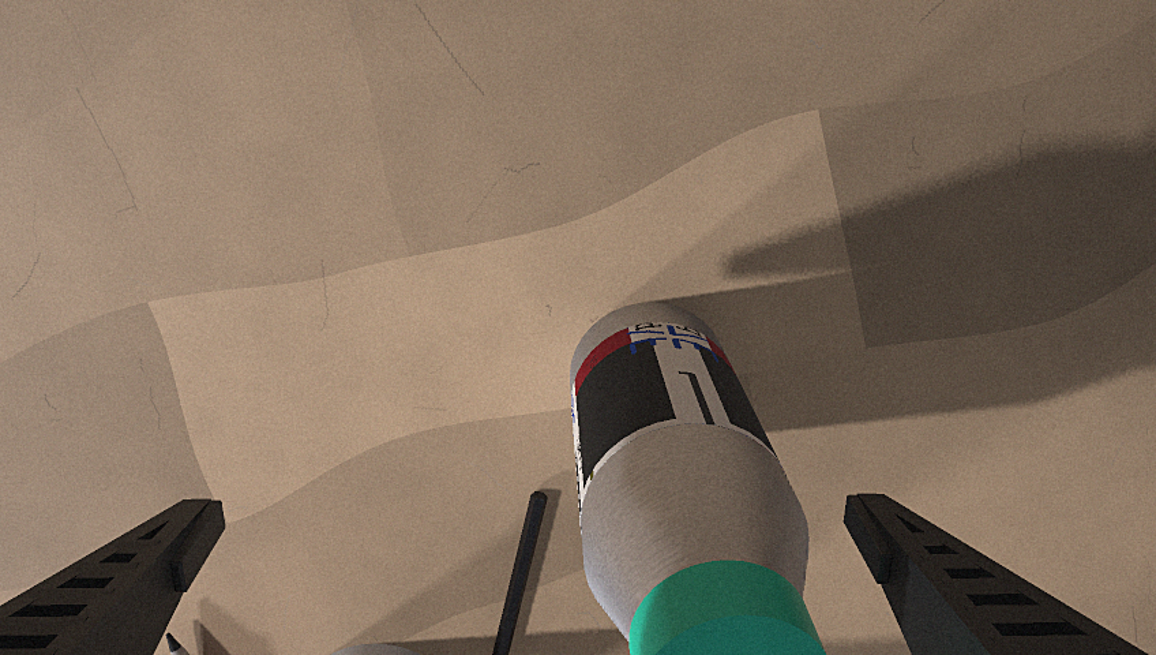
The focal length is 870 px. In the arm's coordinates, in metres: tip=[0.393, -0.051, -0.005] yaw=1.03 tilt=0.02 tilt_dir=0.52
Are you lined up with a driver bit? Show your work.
Driver bit: at (520, 572)
Spot straight below the gripper: (538, 324)
Gap right in the picture: about -0.005 m
Gap up in the picture: about -0.077 m
Picture right, in the arm's axes = (cos(yaw), sin(yaw)) = (cos(1.03), sin(1.03)) = (0.515, 0.857)
Picture up, in the arm's axes = (-sin(yaw), cos(yaw)) = (-0.857, 0.515)
Move = gap right * picture right + gap up * picture up = -0.005 * (0.515, 0.857) + (-0.077) * (-0.857, 0.515) = (0.063, -0.044) m
Goal = tip + move = (0.393, -0.051) + (0.063, -0.044) = (0.456, -0.095) m
Distance to move = sqrt(0.063^2 + (-0.044)^2) = 0.077 m
Lined up (within 0.02 m)? 0.077 >= 0.02, so no
